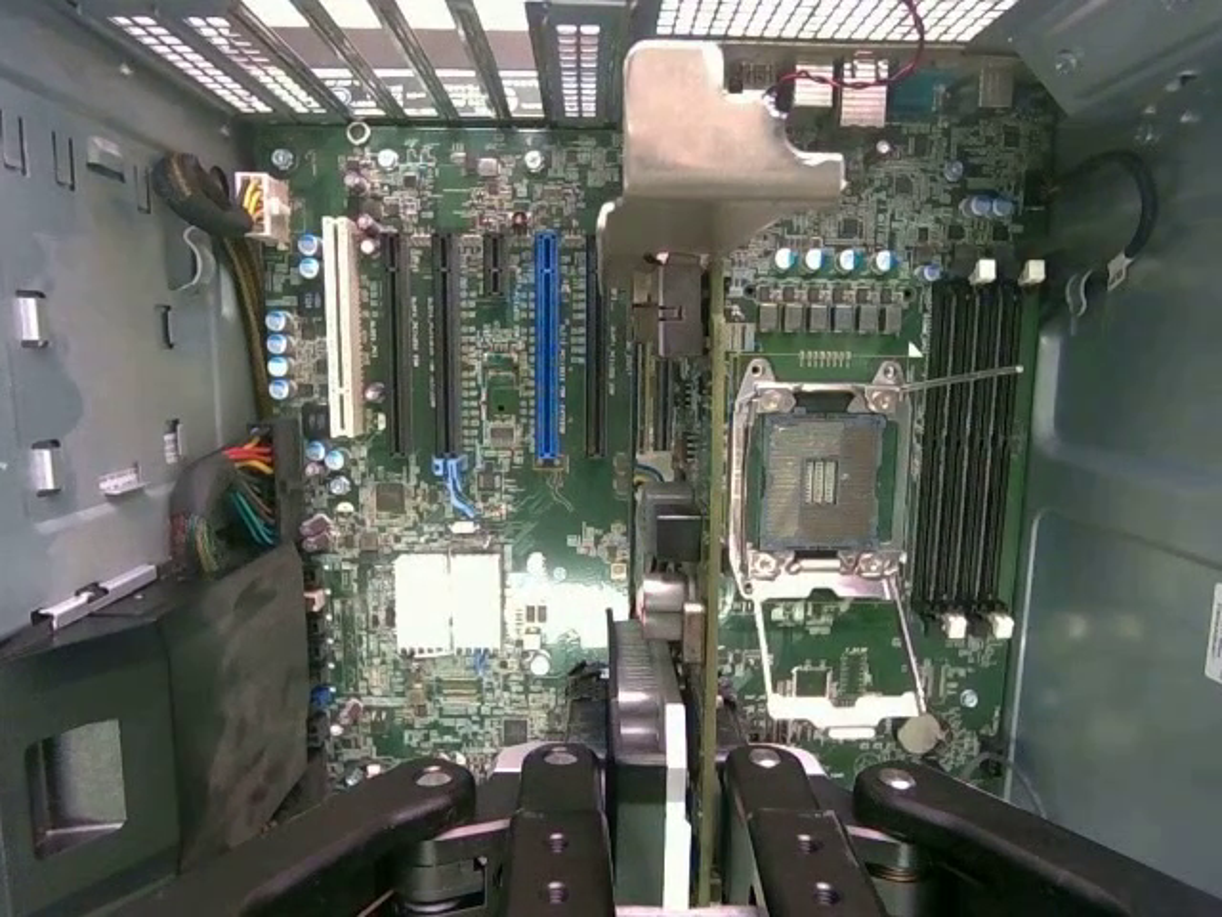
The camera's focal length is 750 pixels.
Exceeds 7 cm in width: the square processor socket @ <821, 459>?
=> No.
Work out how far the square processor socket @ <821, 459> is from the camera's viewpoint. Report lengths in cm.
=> 31.9 cm.
